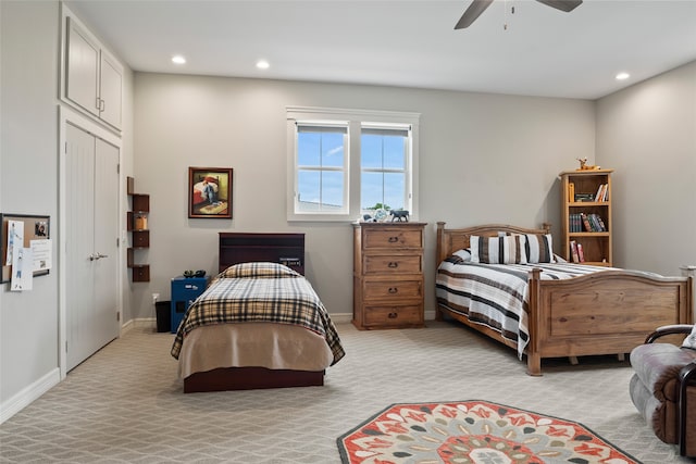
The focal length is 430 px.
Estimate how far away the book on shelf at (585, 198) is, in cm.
565.6
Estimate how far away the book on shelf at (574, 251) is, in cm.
559.8
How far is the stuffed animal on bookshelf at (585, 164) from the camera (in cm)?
559.4
